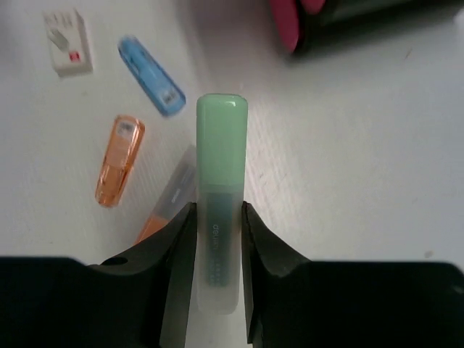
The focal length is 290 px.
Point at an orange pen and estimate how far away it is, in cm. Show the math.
Location: (127, 130)
Opposite edges: (103, 205), (132, 117)
Size in the image = √((132 − 103)² + (205 − 117)²) = 93 px
Real size ≈ 8.6 cm
Distance from the camera = focal length × real size / size in the image = 290 × 8.6 / 93 = 26.8 cm
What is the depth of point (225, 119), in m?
0.128
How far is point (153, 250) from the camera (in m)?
0.085
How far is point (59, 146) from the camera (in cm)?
27.0
